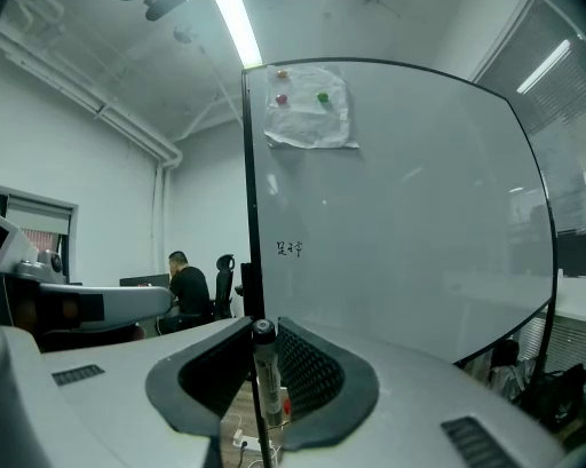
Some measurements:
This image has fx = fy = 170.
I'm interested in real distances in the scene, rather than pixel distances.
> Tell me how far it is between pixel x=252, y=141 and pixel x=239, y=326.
38.5 centimeters
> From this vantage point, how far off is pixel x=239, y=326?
9.0 centimeters
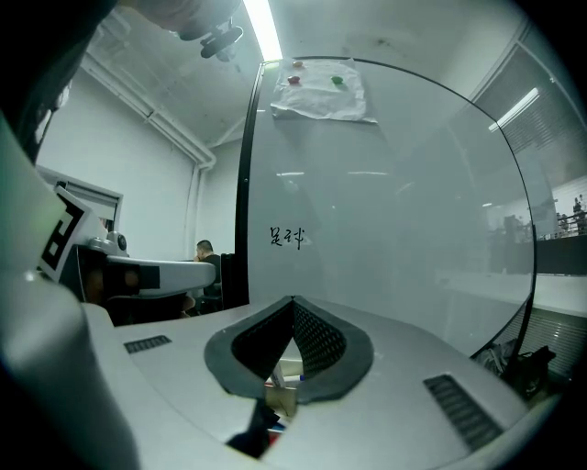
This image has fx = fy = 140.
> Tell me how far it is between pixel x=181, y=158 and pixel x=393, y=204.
297.3 centimeters
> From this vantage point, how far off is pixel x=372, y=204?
18.7 centimeters
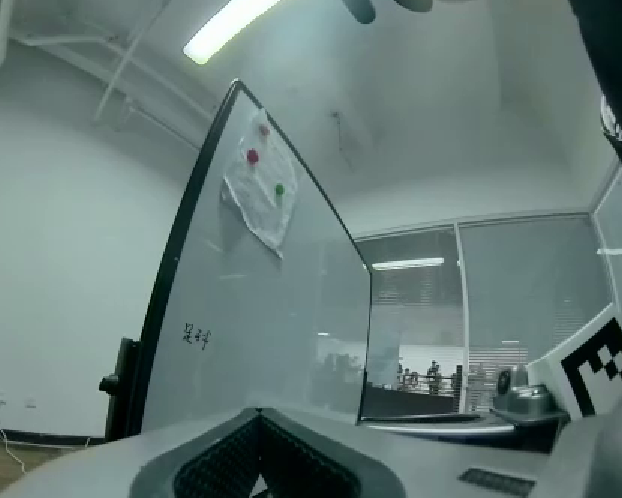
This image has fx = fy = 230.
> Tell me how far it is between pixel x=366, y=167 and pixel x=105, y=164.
265.2 centimeters
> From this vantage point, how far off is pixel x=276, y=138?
55.5 centimeters
